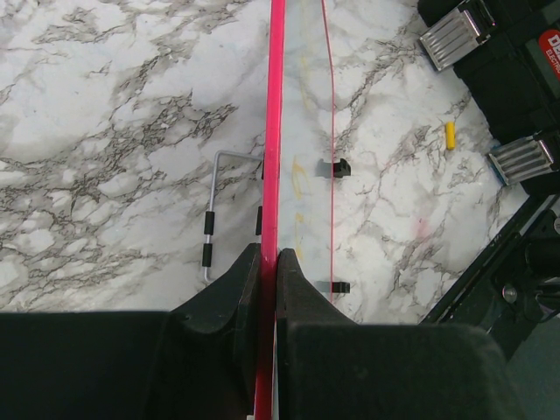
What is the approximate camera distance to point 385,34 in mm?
529

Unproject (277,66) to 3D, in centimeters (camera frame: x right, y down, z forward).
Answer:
(-0.2, -6.1, 14.1)

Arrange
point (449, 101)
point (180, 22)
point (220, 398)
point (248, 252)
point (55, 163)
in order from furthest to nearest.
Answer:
point (449, 101) → point (180, 22) → point (55, 163) → point (248, 252) → point (220, 398)

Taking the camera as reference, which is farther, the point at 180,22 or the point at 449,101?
the point at 449,101

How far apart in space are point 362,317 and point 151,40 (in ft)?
1.393

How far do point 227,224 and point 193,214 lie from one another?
0.039 meters

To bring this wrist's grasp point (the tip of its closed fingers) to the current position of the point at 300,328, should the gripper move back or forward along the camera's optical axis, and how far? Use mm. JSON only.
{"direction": "back", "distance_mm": 115}

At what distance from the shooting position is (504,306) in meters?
0.529

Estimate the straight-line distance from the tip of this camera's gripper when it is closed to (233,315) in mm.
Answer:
73

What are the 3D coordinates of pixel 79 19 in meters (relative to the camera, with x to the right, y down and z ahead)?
(-0.223, -0.213, 0.372)

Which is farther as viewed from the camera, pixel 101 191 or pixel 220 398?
pixel 101 191

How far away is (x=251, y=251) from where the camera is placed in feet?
0.437

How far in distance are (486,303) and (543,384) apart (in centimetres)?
16.3

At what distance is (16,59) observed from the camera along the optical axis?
0.345 meters

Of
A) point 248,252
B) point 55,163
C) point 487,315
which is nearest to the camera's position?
point 248,252

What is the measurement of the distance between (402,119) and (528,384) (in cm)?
44.7

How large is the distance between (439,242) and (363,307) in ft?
0.533

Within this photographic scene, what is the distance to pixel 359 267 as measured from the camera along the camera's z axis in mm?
450

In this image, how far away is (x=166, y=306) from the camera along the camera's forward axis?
14.20 inches

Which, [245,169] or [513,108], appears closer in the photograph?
[245,169]

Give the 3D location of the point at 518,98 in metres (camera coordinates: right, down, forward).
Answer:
(0.353, -0.173, 0.506)

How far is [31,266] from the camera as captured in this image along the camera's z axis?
32.4 centimetres

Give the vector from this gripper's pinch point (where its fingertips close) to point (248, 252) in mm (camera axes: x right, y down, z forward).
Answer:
(-7, -4, -16)

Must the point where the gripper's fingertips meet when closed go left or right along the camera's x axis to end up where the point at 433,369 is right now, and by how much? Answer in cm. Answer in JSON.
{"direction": "right", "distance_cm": 2.0}

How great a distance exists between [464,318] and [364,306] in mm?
173

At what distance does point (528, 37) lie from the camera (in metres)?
0.449

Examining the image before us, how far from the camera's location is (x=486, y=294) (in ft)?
1.707
